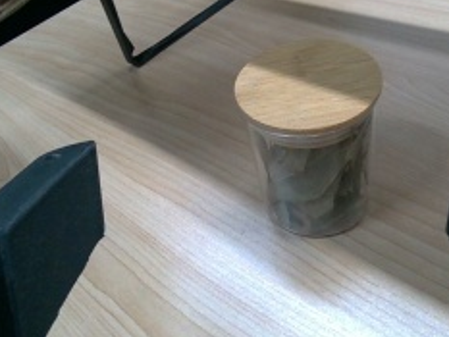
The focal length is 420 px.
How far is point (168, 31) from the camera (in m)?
0.43
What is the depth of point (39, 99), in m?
0.39
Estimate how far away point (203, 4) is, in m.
0.46
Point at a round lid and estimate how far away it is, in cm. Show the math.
Pixel: (309, 87)
Endpoints: (236, 87), (380, 87)
Size in pixels = 380 - 236 = 144 px
True size ≈ 6.5 cm
Depth = focal length × true size / size in pixels = 420 × 6.5 / 144 = 19.0 cm
